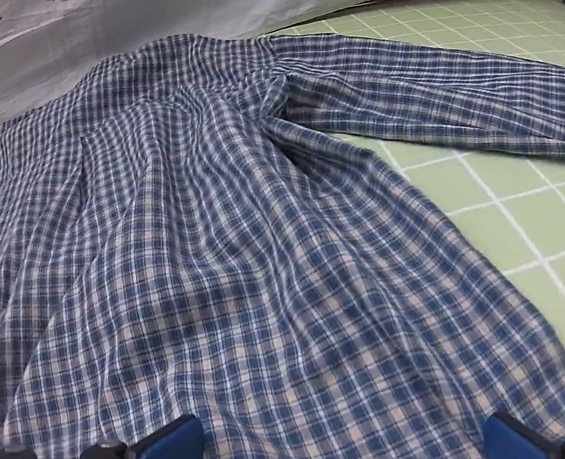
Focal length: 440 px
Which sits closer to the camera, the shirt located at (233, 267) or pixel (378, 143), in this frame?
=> the shirt located at (233, 267)
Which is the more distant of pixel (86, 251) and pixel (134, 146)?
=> pixel (134, 146)
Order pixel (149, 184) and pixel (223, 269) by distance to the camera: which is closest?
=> pixel (223, 269)
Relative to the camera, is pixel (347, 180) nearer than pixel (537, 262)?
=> nope
